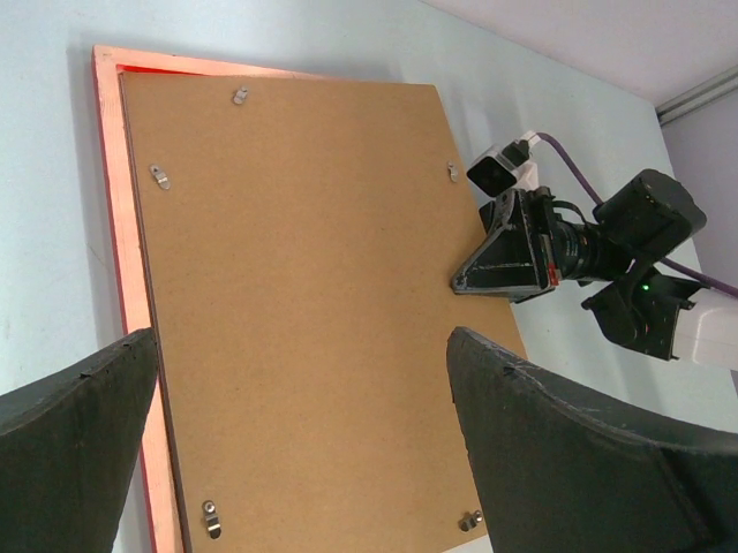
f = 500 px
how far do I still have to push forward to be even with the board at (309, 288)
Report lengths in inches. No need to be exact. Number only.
6

